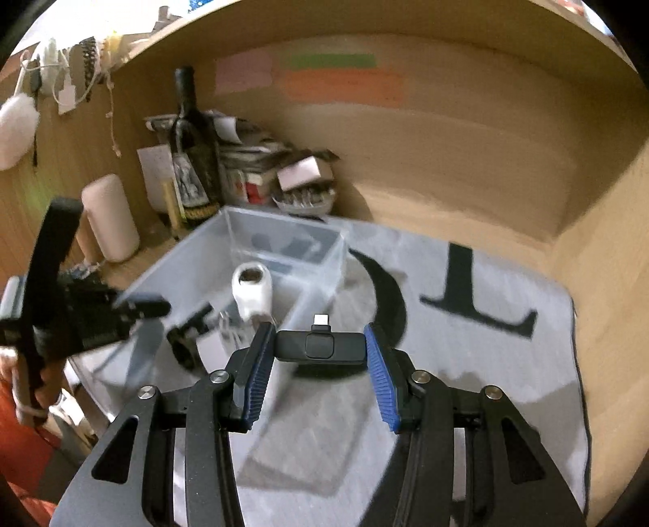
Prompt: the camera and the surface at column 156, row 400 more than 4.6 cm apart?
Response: Yes

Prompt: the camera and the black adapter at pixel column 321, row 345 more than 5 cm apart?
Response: Yes

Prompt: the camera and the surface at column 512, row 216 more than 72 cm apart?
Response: No

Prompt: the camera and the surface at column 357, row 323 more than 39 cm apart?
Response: No

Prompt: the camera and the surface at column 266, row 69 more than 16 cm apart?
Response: Yes

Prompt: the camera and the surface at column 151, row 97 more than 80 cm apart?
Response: No

